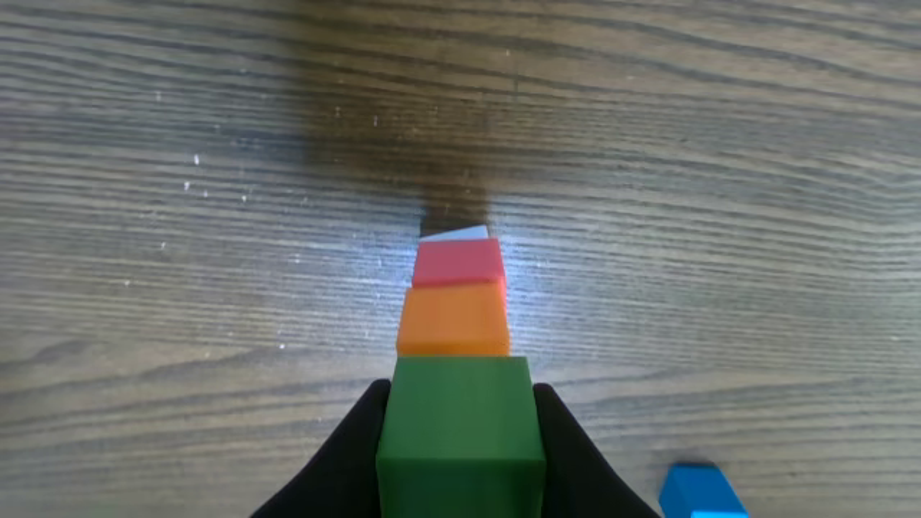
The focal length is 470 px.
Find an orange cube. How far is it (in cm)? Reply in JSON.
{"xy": [452, 323], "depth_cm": 11.3}
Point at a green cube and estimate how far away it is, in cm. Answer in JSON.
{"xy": [462, 462], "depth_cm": 7.4}
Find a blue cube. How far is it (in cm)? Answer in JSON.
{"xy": [698, 495], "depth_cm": 21.6}
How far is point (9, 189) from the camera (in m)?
0.170
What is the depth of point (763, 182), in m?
0.171
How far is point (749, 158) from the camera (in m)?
0.168
